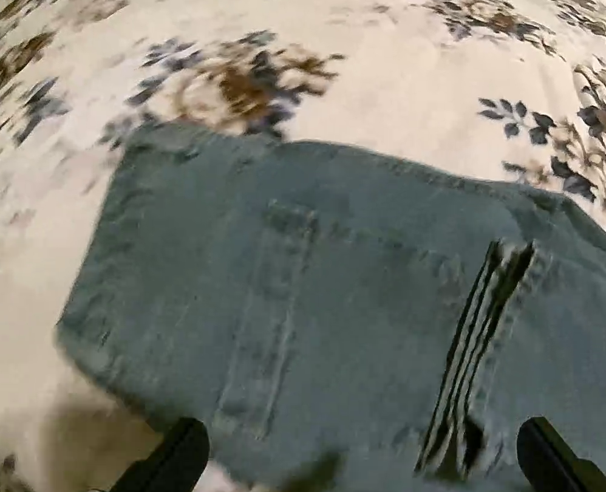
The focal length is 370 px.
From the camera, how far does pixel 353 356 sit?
19.4cm

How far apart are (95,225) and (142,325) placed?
0.102 m

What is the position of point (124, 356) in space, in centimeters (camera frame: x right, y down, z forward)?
(-11.3, 6.3, 20.3)

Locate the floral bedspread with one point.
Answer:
[359,50]

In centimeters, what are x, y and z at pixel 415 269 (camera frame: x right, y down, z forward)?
(6.7, 1.4, 21.3)

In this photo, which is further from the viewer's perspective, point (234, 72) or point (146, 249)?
point (234, 72)

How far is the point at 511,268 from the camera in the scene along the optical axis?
0.205 m

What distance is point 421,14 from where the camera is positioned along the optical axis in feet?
1.269

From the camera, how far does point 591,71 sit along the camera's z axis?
0.382 meters

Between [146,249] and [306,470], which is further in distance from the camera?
[146,249]

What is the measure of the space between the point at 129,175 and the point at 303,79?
169mm

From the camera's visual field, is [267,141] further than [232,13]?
No

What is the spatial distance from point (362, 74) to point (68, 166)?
276mm

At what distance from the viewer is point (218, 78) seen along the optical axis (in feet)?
1.037

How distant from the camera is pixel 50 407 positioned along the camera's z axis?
0.639 ft

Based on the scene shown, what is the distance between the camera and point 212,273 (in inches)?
8.77

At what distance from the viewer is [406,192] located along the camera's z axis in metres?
0.243

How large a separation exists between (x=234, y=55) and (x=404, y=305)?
0.289 meters

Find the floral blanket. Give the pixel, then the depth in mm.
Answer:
(359, 80), 313 mm
